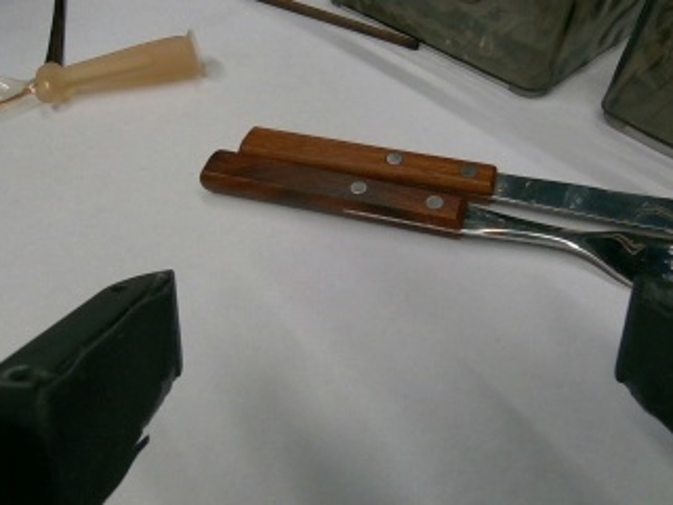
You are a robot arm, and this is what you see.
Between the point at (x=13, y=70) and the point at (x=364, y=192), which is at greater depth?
the point at (x=13, y=70)

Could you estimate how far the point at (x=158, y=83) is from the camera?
approx. 22.7 cm

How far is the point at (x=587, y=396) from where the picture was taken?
approx. 11.6 cm

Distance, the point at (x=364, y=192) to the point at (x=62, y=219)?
approx. 11.6 cm

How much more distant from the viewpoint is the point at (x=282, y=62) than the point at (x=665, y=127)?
approx. 6.7 cm

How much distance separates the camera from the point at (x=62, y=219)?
approx. 17.6 cm

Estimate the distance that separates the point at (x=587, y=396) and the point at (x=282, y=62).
approx. 19.9 cm

